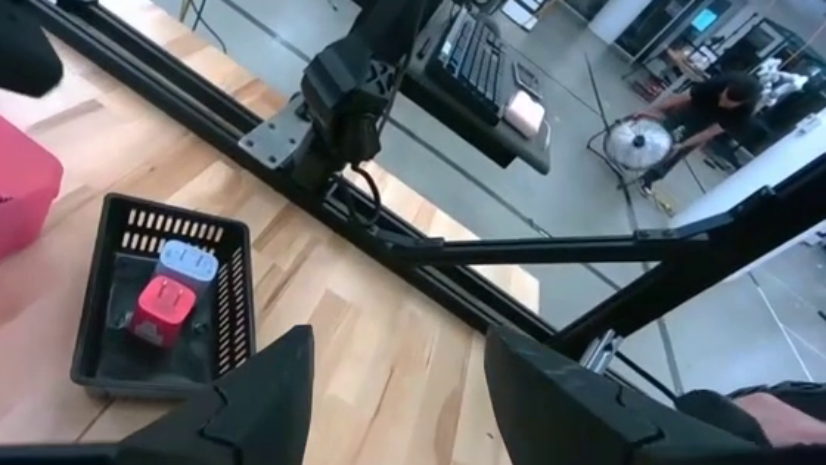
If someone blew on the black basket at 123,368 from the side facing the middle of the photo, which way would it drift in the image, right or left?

Left

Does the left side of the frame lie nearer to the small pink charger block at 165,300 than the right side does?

Yes

